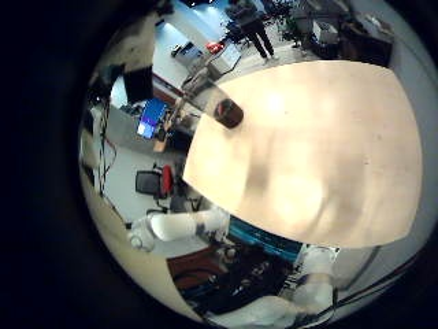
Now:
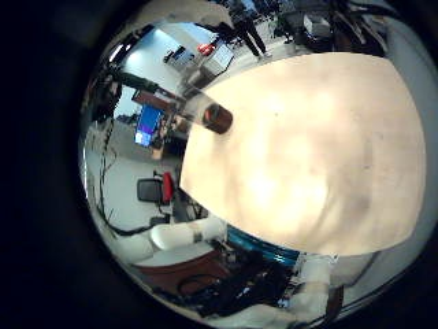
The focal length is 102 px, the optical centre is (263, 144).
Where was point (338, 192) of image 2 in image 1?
[339, 187]
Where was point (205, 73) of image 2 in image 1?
[212, 71]
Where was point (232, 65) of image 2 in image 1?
[238, 65]
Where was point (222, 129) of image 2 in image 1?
[233, 123]
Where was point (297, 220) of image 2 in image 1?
[300, 212]
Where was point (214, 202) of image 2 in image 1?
[218, 194]
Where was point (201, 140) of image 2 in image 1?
[210, 133]
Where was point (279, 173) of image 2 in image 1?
[286, 167]
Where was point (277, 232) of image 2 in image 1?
[280, 224]
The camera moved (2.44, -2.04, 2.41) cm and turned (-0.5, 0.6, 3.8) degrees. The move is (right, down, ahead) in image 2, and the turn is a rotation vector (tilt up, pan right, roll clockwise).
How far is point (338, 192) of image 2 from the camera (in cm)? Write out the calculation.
Match in image 1: (339, 187)
Lens distortion: too large to triangulate
Estimated depth: about 20.7 cm
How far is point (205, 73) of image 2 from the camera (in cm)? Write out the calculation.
Match in image 1: (212, 71)
Lens distortion: too large to triangulate
Estimated depth: about 213.8 cm
